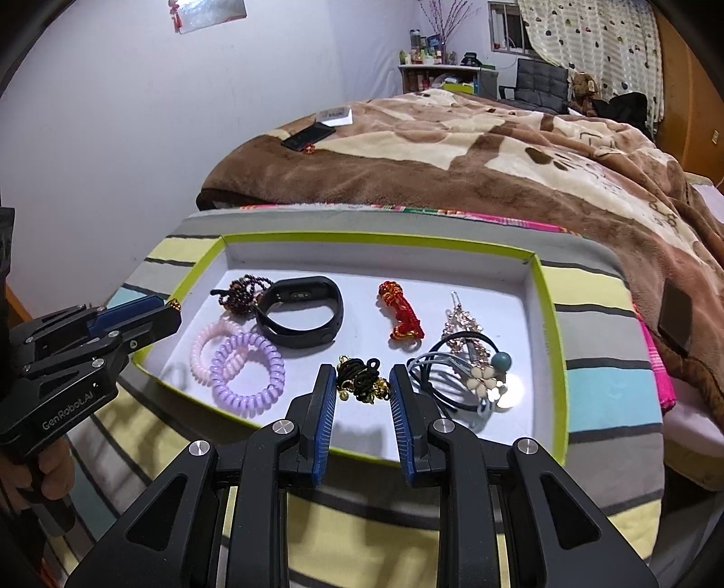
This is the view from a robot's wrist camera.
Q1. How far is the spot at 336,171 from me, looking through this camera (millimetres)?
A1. Roughly 516mm from the viewpoint.

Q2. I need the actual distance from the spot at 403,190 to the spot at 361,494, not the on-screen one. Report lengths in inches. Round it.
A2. Best guess: 16in.

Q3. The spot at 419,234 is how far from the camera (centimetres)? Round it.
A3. It's roughly 25cm from the lens.

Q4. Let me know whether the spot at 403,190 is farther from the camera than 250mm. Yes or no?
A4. yes

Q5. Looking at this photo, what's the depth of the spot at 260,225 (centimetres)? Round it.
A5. Maybe 31cm.

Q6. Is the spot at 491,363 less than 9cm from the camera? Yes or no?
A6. no

